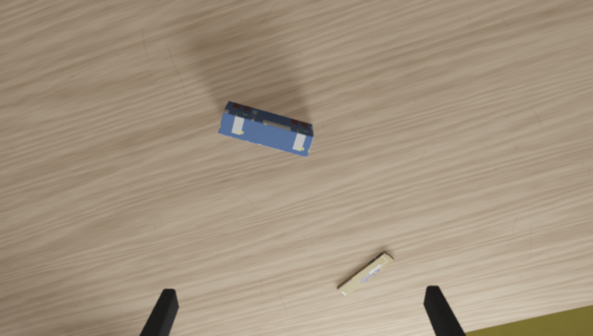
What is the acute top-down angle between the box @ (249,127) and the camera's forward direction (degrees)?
73 deg
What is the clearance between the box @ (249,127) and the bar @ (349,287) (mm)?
161 mm
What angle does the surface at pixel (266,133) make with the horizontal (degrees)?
0 deg
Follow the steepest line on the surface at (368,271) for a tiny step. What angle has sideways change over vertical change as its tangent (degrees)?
89 deg
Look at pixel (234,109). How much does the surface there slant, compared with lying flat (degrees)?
90 deg
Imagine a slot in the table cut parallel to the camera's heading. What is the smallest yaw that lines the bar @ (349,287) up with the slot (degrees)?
45 deg
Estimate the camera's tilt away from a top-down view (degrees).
27 deg
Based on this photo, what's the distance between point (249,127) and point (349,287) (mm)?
238 mm
